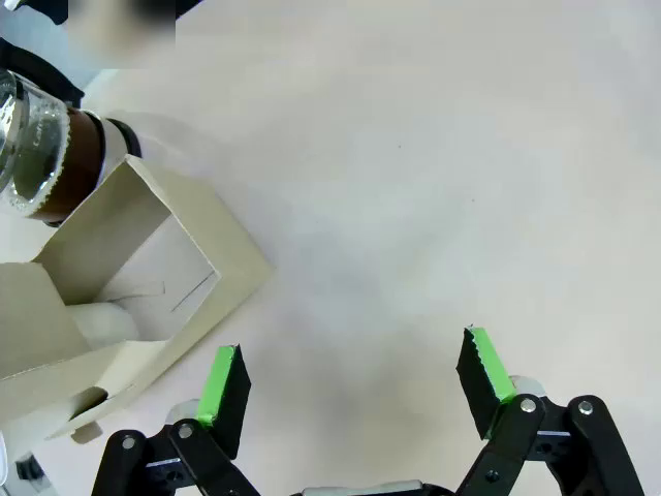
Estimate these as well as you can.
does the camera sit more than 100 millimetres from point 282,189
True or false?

true

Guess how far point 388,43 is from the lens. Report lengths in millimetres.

~244 millimetres

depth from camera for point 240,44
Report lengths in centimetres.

~26.2 centimetres

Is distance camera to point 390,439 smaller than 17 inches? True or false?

true

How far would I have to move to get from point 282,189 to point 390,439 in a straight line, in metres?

~0.187 metres

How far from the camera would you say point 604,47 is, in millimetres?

~216 millimetres

